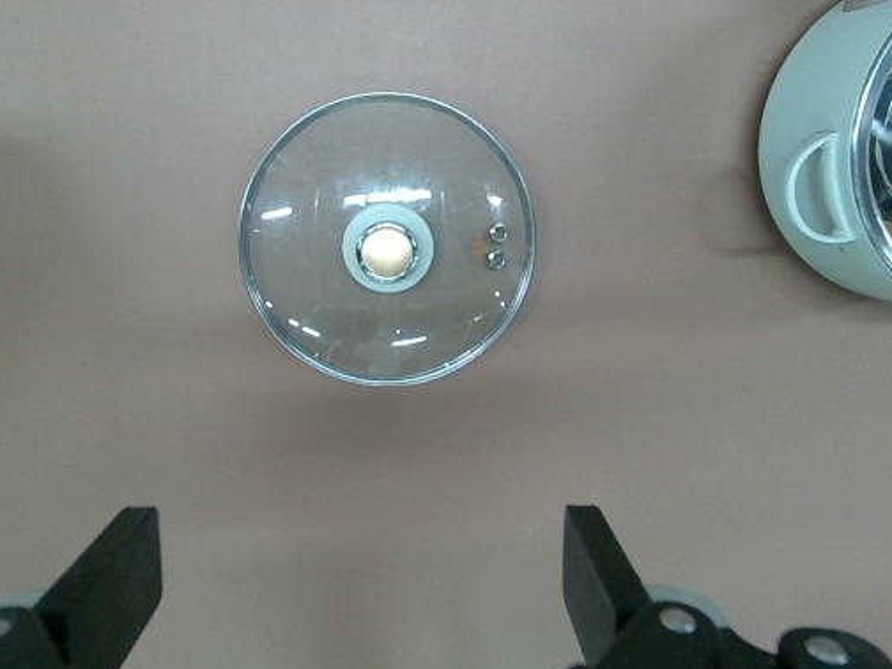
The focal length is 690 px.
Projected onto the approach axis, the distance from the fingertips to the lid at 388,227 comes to 0.37 metres.
